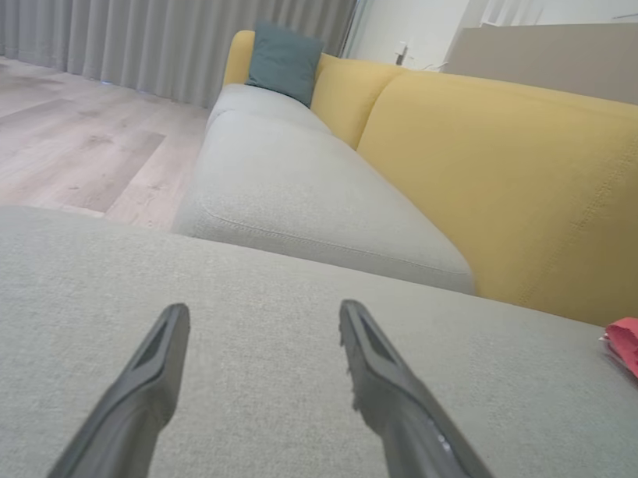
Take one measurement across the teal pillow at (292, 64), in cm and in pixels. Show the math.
Real size ≈ 44.2 cm
Edge pixels: (251, 56), (316, 70)
Apparent size = √((316 − 251)² + (70 − 56)²) = 66 px
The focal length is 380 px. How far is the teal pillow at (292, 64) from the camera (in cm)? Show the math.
Depth = focal length × real size ÷ apparent size = 380 × 44.2 ÷ 66 = 254.5 cm
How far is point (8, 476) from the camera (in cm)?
17.9
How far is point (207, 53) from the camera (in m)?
3.267
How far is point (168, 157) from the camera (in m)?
1.925
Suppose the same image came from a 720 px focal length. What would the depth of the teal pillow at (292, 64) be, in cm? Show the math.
Depth = focal length × real size ÷ apparent size = 720 × 44.2 ÷ 66 = 482.2 cm
